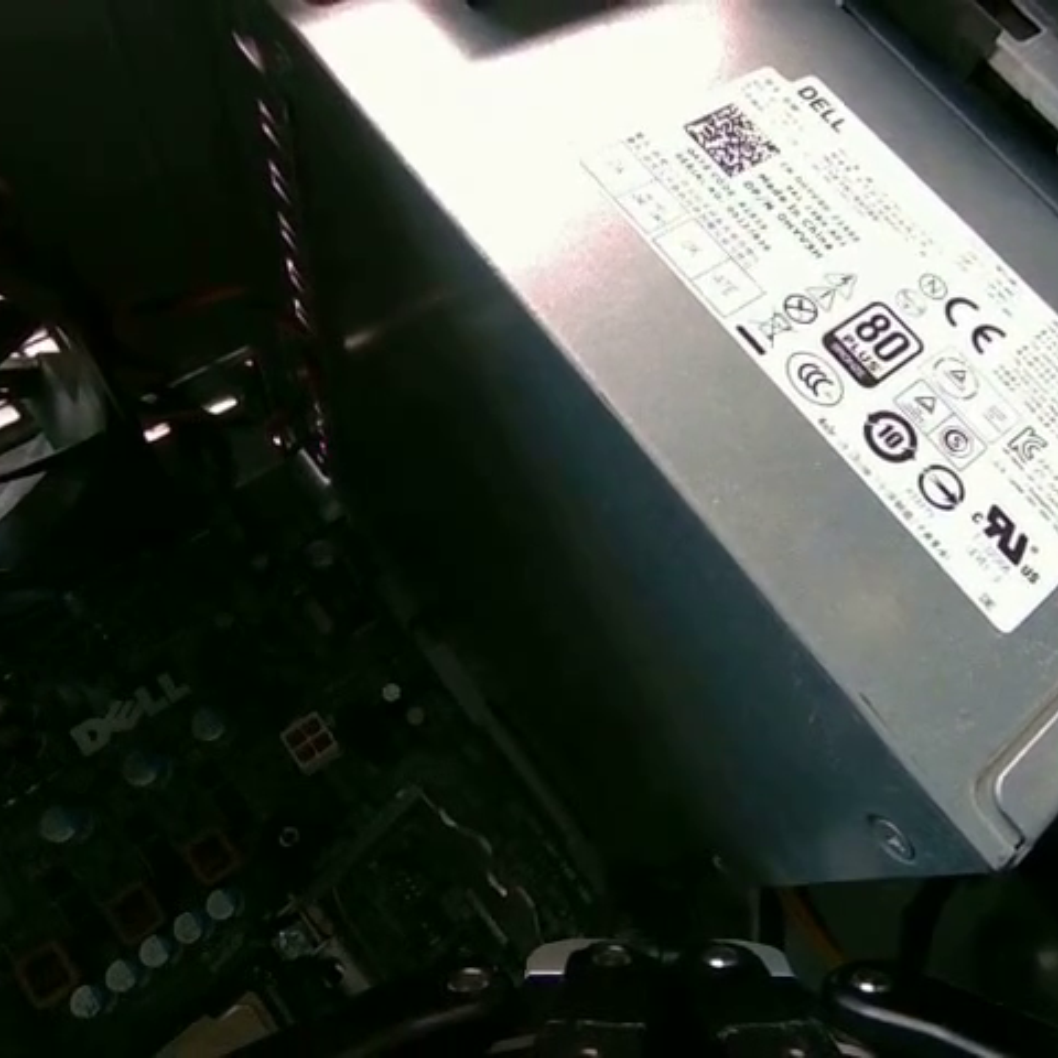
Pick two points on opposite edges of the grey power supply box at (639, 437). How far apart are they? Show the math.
Actual size ≈ 15.1 cm
Edges: (451, 620), (982, 106)
Size in the image = √((982 − 451)² + (620 − 106)²) = 739 px
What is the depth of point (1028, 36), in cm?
12.3
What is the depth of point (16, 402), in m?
0.163
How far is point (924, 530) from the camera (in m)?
0.099
